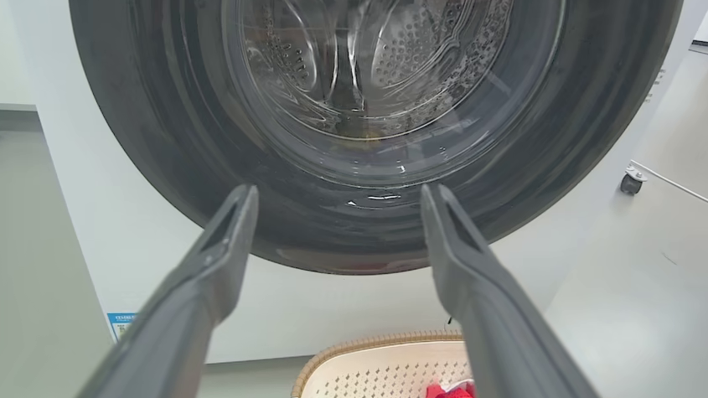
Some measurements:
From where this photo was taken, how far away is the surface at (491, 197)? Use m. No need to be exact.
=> About 0.46 m
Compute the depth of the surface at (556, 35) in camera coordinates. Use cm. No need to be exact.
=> About 38 cm
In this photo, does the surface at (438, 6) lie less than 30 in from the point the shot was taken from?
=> Yes
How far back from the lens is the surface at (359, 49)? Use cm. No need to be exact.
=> About 41 cm
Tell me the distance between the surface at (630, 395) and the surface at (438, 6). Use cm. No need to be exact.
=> About 67 cm
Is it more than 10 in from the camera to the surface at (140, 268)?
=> Yes
